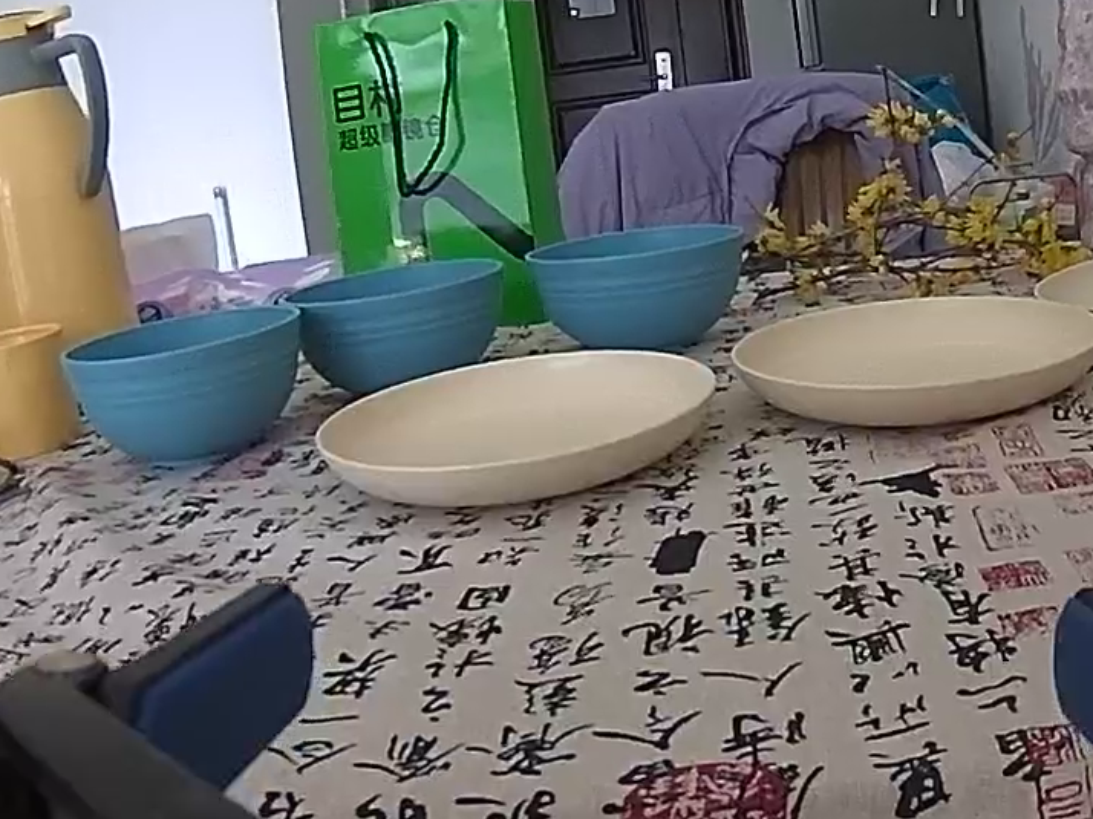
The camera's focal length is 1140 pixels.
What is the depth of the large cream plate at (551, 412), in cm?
55.5
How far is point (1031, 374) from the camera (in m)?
0.495
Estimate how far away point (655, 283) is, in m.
0.704
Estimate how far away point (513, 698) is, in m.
0.316
